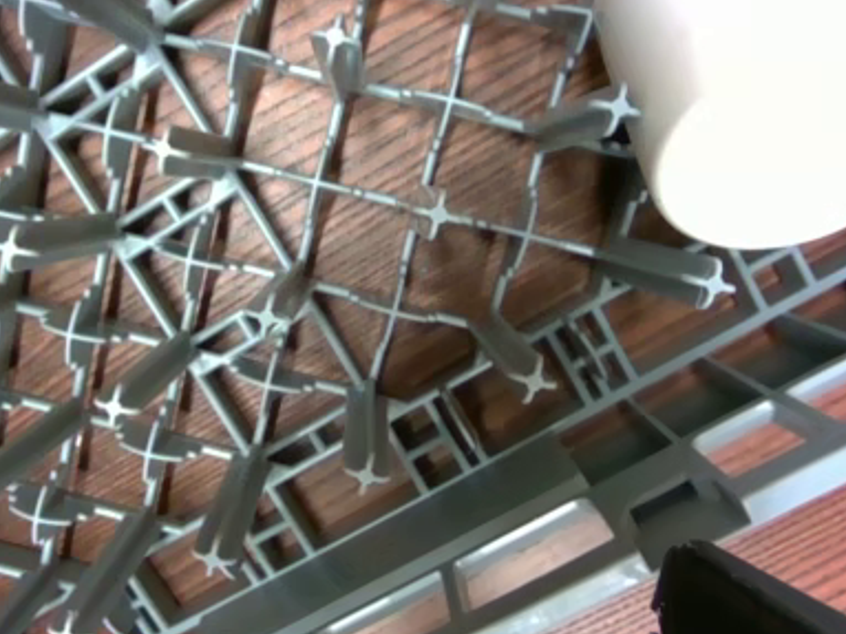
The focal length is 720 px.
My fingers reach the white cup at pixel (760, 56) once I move 0.098 m right, 0.058 m up and 0.098 m forward.
